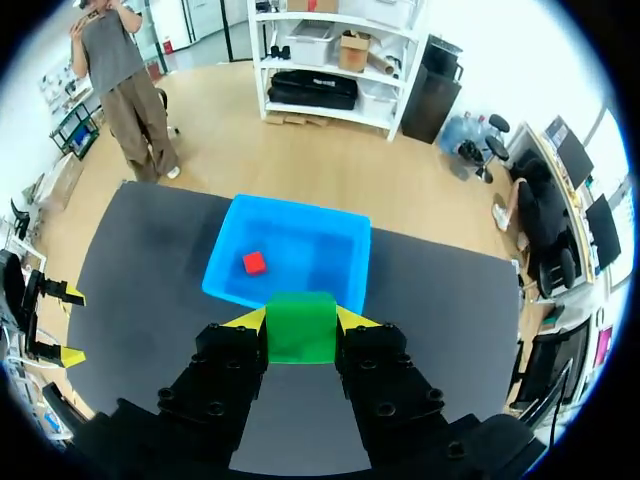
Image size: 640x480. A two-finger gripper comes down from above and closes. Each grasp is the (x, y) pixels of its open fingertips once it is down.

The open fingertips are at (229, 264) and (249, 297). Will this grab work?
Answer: No

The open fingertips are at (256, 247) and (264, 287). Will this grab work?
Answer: Yes

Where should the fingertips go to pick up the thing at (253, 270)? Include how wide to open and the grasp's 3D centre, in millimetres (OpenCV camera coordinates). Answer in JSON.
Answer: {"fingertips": [[243, 272], [271, 262]], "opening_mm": 52, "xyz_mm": [-87, 59, 352]}

